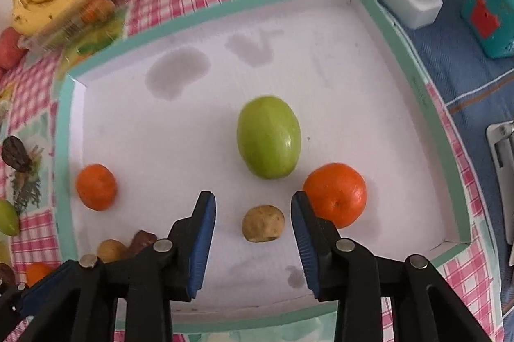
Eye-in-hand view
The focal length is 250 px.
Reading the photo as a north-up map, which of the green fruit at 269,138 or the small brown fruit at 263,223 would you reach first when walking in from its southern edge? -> the small brown fruit
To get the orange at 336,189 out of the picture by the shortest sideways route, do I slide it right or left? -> right
